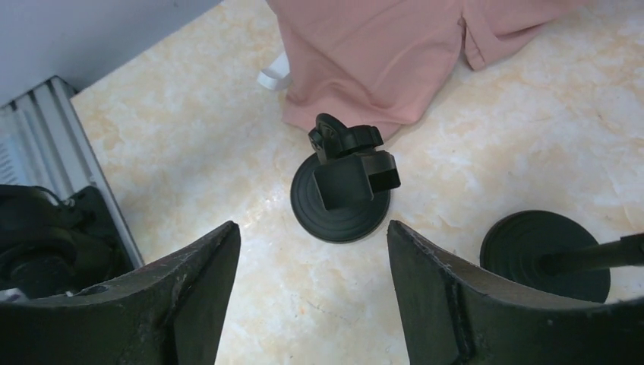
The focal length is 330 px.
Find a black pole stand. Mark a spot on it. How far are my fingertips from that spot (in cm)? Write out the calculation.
Where the fingertips would meet: pixel (313, 230), depth ≈ 14.9 cm
Black pole stand: pixel (540, 250), depth ≈ 31.5 cm
Forward = object depth − fingertip depth = 31.5 − 14.9 = 16.6 cm
Right of the fingertips ≈ 21.5 cm
Down from the fingertips ≈ 4.3 cm
Total distance = √(forward² + right² + down²) = √(16.6² + 21.5² + 4.3²) = 27.5 cm
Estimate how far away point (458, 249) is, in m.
0.341
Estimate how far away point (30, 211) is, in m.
0.279
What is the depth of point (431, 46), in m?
0.367
